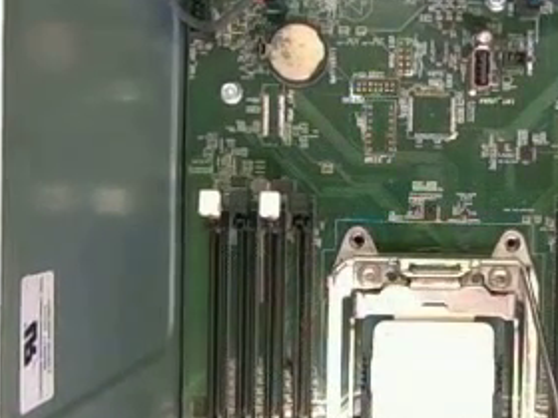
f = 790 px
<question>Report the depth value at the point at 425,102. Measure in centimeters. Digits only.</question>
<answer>28.4</answer>
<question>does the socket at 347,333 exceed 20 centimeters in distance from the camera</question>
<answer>yes</answer>
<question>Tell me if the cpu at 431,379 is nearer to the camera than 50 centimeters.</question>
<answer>yes</answer>
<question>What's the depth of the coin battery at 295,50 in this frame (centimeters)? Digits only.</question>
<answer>28.5</answer>
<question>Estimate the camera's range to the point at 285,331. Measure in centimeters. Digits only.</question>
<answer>29.1</answer>
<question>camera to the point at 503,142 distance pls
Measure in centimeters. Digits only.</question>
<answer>28.0</answer>
